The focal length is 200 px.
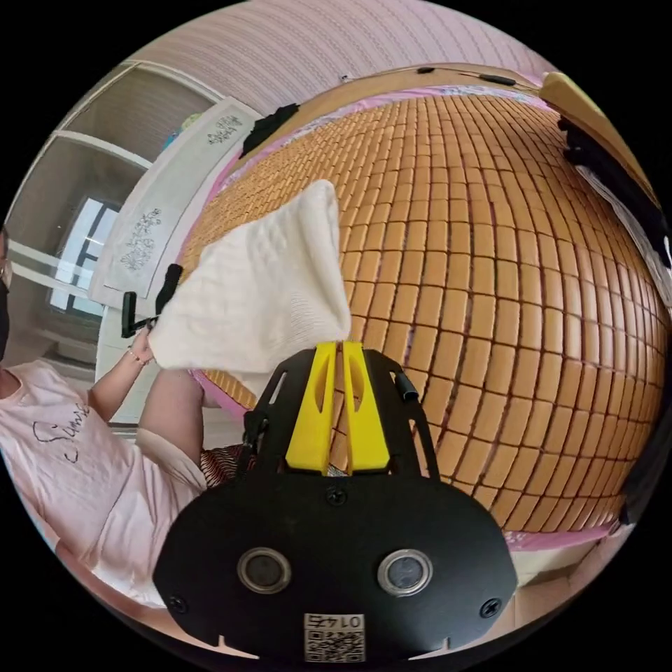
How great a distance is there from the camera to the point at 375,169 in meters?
0.27

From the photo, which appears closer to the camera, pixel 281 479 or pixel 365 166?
pixel 281 479

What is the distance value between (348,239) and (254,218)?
0.37m

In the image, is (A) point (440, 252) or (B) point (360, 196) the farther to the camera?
(B) point (360, 196)

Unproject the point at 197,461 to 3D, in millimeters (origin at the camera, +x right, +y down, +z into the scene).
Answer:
(-367, 318, 397)

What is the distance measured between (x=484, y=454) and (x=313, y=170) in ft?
1.99

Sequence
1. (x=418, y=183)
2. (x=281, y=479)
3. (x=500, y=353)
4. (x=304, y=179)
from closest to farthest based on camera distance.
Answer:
1. (x=281, y=479)
2. (x=500, y=353)
3. (x=418, y=183)
4. (x=304, y=179)

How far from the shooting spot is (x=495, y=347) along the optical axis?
0.15 meters

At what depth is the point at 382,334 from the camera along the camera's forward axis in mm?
209

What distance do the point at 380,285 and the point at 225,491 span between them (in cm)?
22.8

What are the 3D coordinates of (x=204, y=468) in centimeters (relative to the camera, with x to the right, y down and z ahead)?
(-35.0, 34.0, 40.2)

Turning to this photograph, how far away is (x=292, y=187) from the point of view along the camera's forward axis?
399 millimetres

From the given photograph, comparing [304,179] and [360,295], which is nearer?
[360,295]

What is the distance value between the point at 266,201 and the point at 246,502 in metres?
0.63

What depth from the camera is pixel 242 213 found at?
0.53 metres

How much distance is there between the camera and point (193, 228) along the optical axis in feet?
3.29

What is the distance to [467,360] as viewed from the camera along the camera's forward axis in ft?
0.52

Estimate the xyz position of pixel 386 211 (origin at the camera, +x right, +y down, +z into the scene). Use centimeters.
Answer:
(7.5, -18.6, 23.8)

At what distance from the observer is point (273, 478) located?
48 millimetres

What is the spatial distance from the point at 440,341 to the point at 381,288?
3.55 inches

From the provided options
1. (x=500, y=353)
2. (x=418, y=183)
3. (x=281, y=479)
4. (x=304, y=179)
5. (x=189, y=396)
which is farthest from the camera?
(x=189, y=396)

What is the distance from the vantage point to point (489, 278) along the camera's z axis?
0.16m
